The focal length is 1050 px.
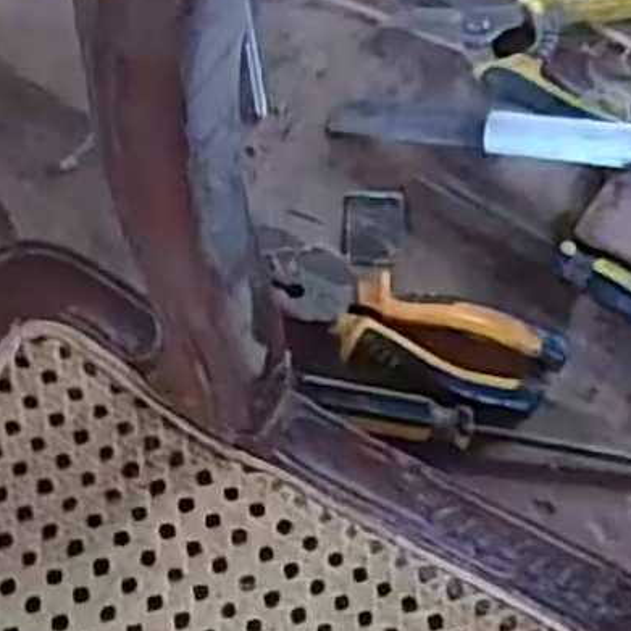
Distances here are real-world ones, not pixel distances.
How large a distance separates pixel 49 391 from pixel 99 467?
0.044 m

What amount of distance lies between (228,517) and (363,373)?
0.343ft

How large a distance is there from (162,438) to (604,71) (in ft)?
1.070

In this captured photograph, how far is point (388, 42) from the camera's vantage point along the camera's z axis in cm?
61.5

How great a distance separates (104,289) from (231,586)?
0.498 ft

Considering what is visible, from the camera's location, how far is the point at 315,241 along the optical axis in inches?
22.30

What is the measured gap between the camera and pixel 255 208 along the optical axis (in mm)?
577

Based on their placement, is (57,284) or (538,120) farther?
(538,120)

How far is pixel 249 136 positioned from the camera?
598 mm

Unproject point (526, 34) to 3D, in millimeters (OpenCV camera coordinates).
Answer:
(119, -159, 599)

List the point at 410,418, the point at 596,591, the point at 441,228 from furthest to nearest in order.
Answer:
the point at 441,228, the point at 410,418, the point at 596,591

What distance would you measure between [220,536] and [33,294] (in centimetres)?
14.5

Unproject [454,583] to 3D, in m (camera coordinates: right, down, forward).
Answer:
(0.060, 0.117, 0.461)

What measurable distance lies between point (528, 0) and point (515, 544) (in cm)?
31.1

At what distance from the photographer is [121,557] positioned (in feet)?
1.503

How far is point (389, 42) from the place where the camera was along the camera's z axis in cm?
61.5

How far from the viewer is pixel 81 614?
1.471 feet

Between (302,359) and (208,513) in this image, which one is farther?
(302,359)

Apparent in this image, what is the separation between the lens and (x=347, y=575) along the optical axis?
0.459 meters

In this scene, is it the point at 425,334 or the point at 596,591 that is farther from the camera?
the point at 425,334

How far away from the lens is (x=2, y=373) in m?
0.486

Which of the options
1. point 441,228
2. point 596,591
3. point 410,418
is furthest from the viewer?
point 441,228

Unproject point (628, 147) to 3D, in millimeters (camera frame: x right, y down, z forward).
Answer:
(155, -83, 526)
